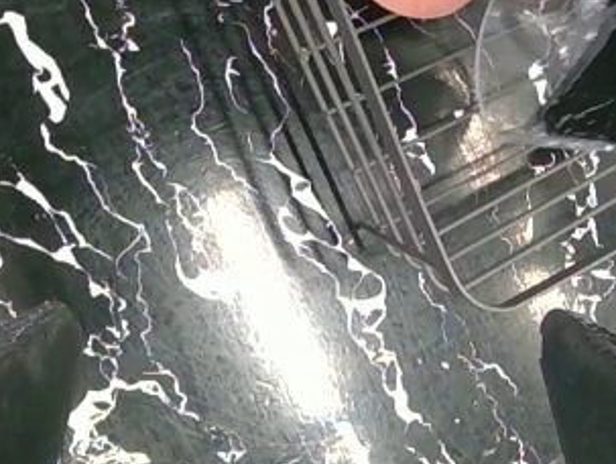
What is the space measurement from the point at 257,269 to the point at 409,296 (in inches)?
3.25

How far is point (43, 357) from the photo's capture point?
0.129 m

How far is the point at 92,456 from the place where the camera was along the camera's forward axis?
0.360m

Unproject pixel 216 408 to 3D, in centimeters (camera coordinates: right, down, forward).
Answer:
(-4.3, 8.3, 37.8)

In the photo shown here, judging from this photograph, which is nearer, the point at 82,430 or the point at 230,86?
the point at 82,430

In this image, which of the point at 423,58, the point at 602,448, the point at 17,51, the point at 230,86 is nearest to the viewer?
the point at 602,448

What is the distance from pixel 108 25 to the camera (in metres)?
0.366

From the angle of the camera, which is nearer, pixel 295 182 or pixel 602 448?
pixel 602 448

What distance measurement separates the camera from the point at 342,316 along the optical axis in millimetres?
399

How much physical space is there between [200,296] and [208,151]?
69 mm

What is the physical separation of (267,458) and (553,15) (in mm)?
240

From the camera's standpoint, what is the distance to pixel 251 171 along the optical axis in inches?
15.19

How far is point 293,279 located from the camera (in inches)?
15.42

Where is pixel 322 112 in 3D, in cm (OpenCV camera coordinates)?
(0.7, -6.0, 39.8)

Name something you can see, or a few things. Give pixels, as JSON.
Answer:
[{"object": "glass", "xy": [549, 51]}, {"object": "rack", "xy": [322, 31]}]

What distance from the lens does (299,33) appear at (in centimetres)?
39.6

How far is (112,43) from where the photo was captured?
0.367m

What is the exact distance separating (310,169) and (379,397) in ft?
0.396
